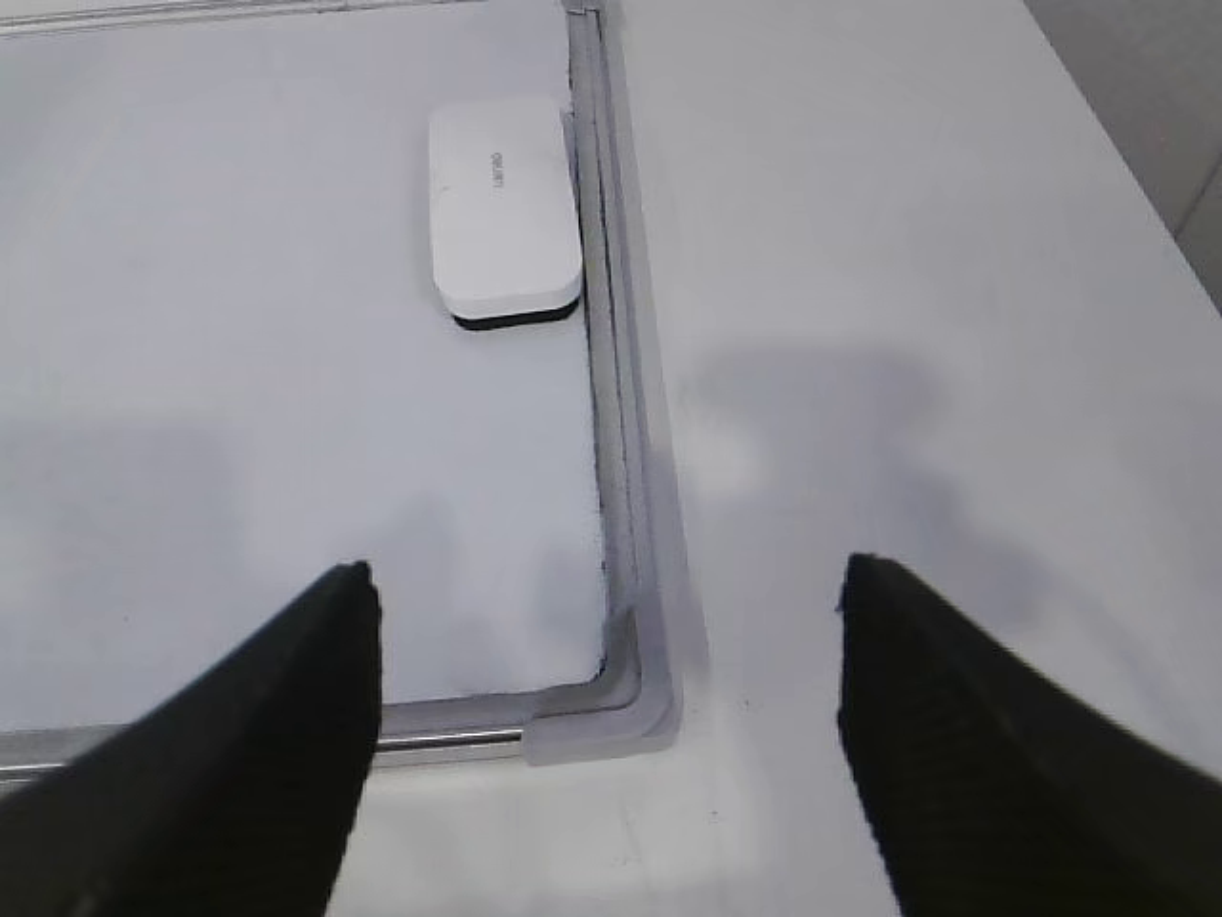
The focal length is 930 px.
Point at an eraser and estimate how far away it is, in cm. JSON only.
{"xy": [503, 203], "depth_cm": 39.7}
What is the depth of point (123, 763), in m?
0.076
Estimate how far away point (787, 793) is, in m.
0.298
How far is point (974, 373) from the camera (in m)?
0.391
